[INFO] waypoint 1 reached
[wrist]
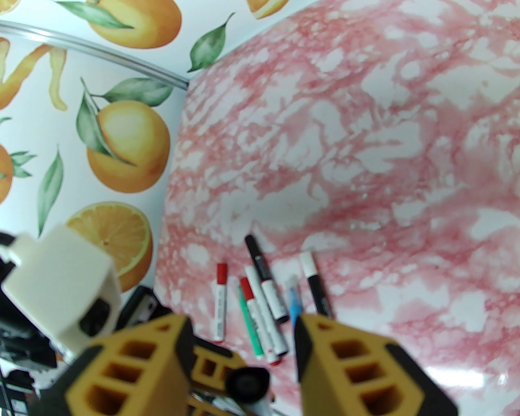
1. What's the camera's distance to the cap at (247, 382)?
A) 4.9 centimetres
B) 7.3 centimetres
B)
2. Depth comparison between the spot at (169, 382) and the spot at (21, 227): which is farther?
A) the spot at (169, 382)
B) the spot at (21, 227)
B)
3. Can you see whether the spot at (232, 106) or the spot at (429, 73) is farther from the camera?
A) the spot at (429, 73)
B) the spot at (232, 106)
B)
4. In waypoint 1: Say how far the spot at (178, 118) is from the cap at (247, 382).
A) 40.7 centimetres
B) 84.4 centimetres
B)
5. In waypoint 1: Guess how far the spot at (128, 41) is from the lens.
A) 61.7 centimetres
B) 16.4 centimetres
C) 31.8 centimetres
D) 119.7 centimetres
A)
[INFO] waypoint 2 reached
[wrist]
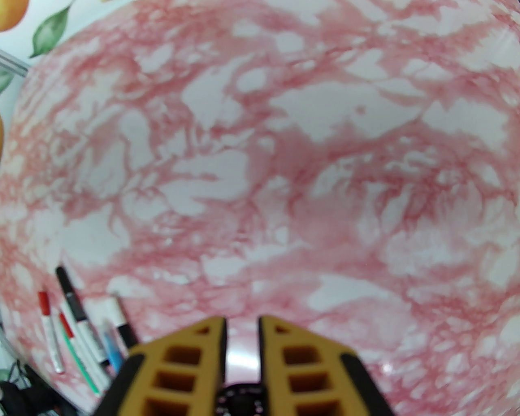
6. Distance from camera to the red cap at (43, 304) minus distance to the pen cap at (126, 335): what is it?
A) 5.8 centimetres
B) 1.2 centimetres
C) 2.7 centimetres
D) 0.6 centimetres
A)
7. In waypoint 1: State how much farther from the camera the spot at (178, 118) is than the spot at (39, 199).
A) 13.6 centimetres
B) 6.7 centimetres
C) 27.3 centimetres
C)
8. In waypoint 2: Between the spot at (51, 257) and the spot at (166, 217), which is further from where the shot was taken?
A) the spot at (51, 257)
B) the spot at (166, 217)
A)
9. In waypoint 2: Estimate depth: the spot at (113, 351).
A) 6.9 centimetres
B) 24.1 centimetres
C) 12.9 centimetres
B)
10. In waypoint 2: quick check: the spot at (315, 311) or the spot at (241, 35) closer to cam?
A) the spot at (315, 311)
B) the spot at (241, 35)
A)
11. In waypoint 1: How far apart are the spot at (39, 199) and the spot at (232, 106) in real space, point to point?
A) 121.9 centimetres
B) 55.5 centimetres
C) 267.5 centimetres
B)
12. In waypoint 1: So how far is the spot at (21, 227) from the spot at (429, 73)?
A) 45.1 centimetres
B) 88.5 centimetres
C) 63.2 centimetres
B)
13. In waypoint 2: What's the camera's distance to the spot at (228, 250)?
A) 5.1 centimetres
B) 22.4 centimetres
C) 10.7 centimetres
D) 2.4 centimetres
B)
